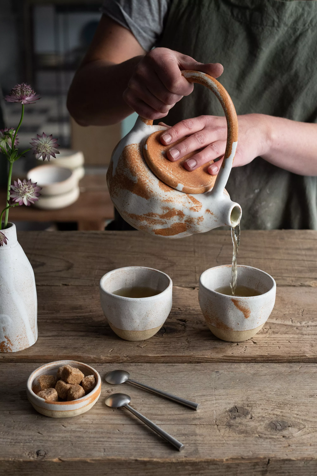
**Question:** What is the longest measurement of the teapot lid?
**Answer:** 0.095m

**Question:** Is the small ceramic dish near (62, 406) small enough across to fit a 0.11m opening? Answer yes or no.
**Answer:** Yes

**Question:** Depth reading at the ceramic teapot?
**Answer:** 0.826m

